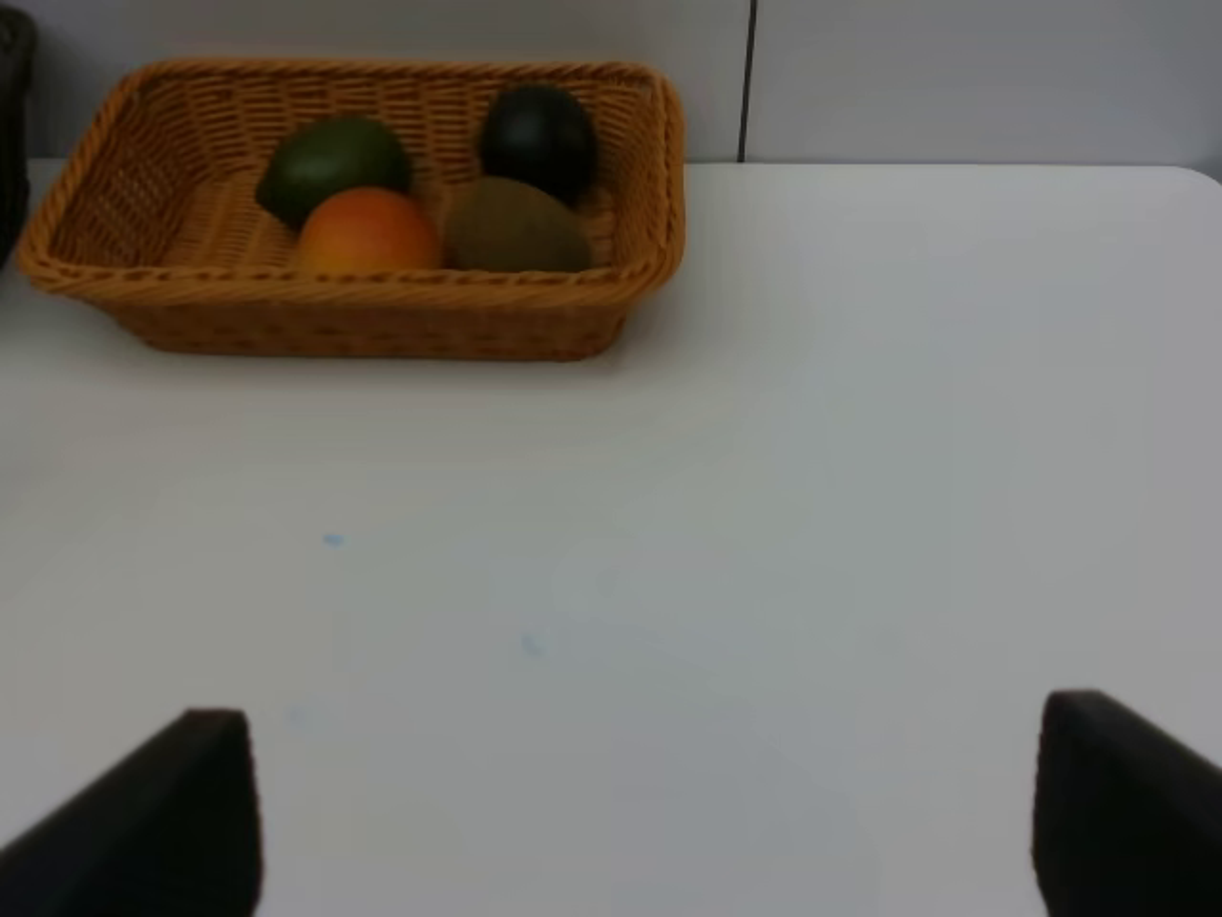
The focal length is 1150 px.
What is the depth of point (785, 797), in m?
0.397
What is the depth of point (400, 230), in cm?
53.3
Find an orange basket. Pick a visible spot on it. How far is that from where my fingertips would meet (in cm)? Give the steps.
Where the fingertips would meet: at (655, 762), depth: about 12.0 cm
Orange basket: at (365, 316), depth: about 51.1 cm
Ahead = object depth - fingertip depth = 51.1 - 12.0 = 39.1 cm
Right of the fingertips: about -11.3 cm
Down from the fingertips: about -9.7 cm
Distance = sqrt(ahead^2 + right^2 + down^2) = sqrt(39.1^2 + (-11.3)^2 + (-9.7)^2) = 41.8 cm
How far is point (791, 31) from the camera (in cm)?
60.0
